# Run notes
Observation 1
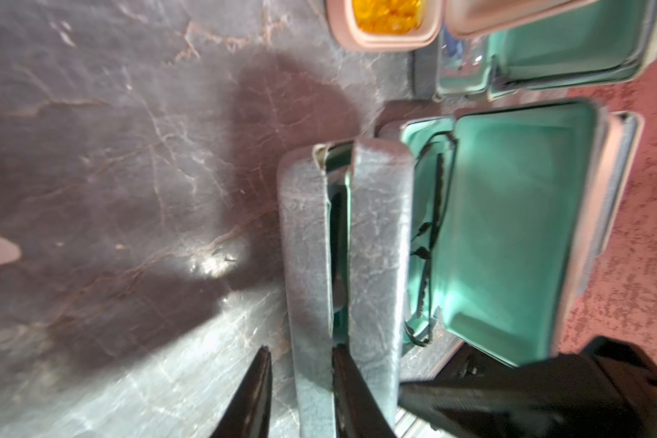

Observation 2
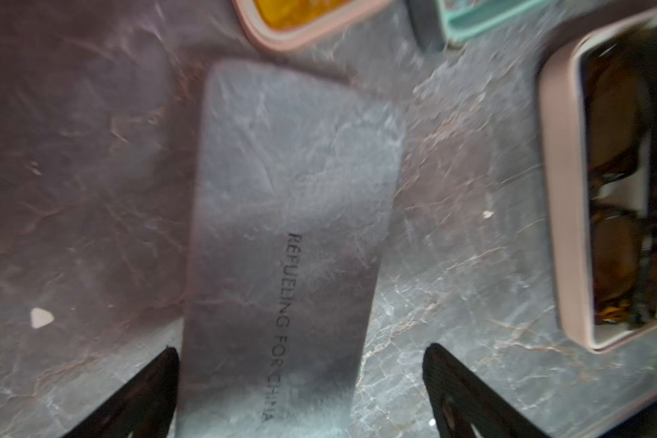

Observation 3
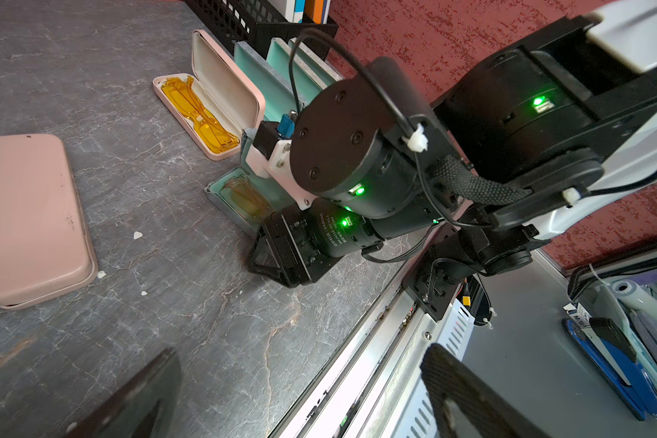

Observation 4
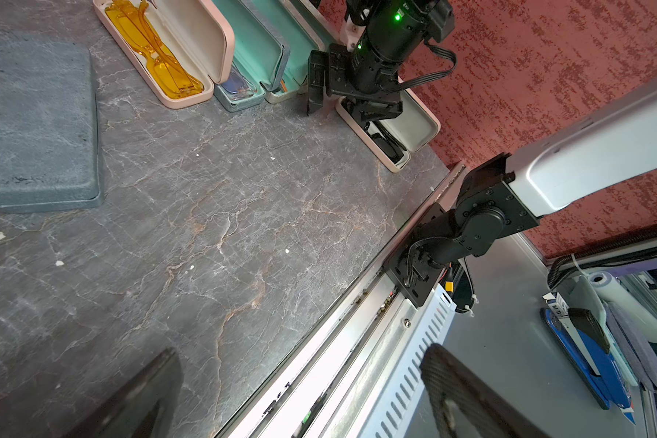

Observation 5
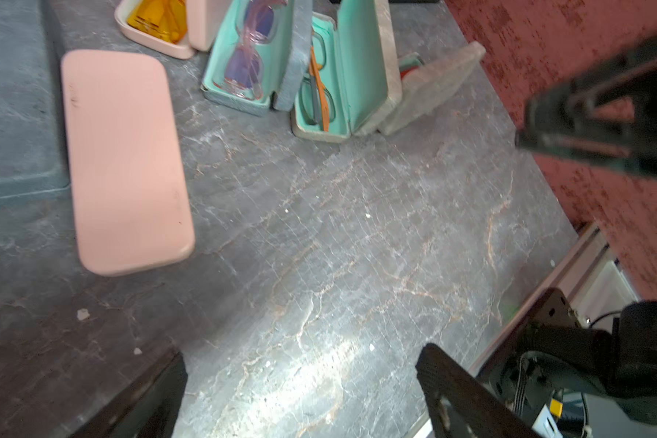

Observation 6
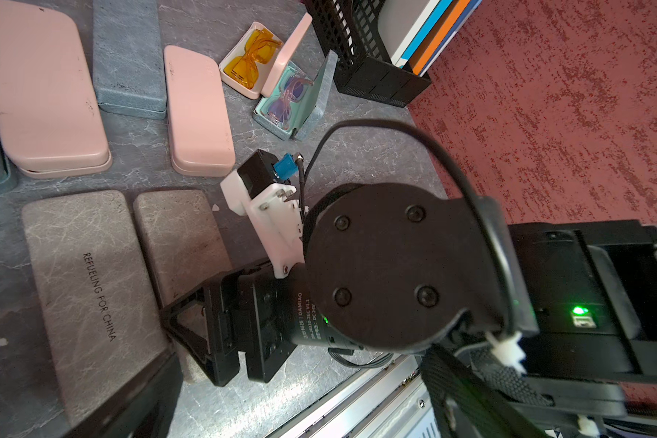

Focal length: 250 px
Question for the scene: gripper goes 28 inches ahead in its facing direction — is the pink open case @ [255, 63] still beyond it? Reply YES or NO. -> NO
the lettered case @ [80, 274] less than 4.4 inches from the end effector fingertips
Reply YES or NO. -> NO
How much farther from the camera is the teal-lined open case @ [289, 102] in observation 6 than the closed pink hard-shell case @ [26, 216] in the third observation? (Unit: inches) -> 8.4
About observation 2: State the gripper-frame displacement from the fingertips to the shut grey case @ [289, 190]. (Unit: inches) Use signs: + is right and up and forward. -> [-0.2, 2.3, 0.5]
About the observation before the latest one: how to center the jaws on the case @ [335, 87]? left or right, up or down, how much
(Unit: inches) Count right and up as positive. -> [1.6, 3.3]
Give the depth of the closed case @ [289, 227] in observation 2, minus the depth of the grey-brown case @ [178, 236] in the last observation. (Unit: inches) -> -6.0
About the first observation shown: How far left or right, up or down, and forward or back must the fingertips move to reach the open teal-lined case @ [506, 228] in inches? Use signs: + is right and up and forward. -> [5.3, 0.3, 3.2]
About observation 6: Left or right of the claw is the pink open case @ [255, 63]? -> left
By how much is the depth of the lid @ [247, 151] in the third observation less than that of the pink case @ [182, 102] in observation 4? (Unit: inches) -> 1.7
